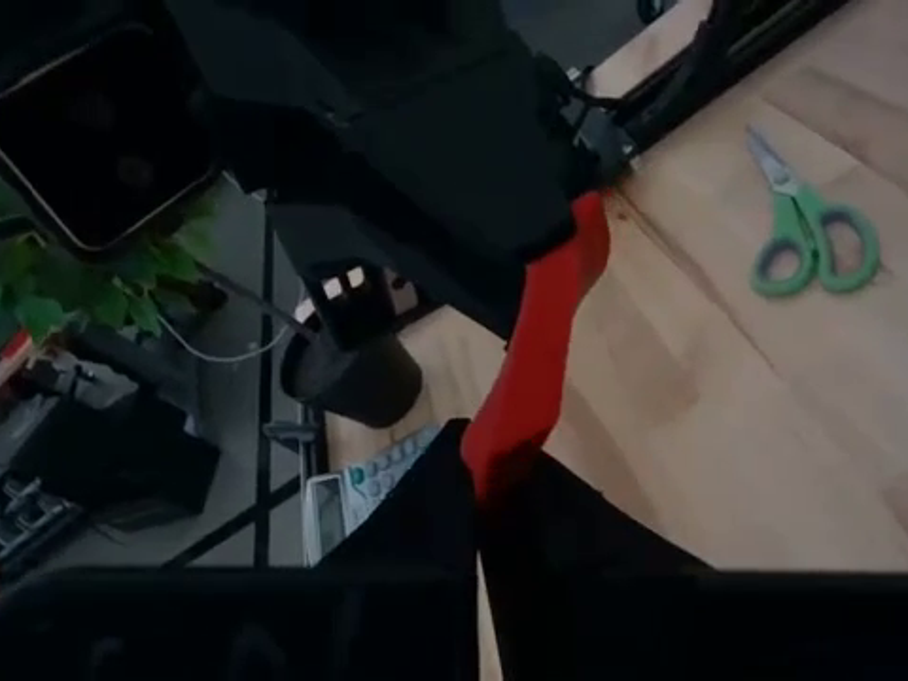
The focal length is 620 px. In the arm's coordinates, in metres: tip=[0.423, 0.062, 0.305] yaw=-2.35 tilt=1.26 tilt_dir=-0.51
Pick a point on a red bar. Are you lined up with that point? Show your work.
Red bar: at (487, 451)
Where the gripper would land if it went straight down: below the image
Error right in the image: about 0.012 m
Error up in the image: about -0.015 m (measured in the arm's xy plane; from this camera angle, the point appears above the landing spot)
Image right, in the arm's axes = (cos(yaw), sin(yaw)) = (cos(-2.35), sin(-2.35)) = (-0.703, -0.711)
Image up, in the arm's axes = (-sin(yaw), cos(yaw)) = (0.711, -0.703)
Move = error right * image right + error up * image up = 0.012 * (-0.703, -0.711) + (-0.015) * (0.711, -0.703) = (-0.019, 0.002) m
Target = tip + move = (0.423, 0.062) + (-0.019, 0.002) = (0.404, 0.064) m
Length of the move = sqrt((-0.019)^2 + 0.002^2) = 0.019 m
Lined up (within 0.02 m)? 0.019 < 0.02, so yes
